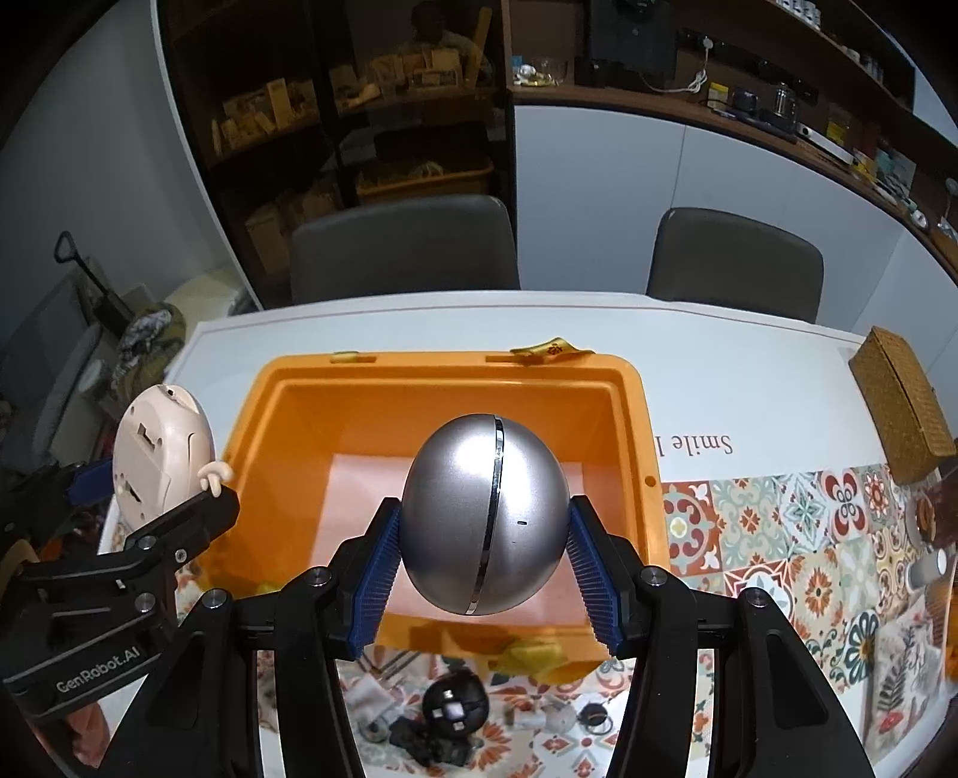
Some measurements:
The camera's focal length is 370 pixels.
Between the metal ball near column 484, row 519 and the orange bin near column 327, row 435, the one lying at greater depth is the orange bin.
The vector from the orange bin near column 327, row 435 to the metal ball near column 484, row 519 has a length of 28.1 cm.
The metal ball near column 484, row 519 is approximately 4.9 cm in width.
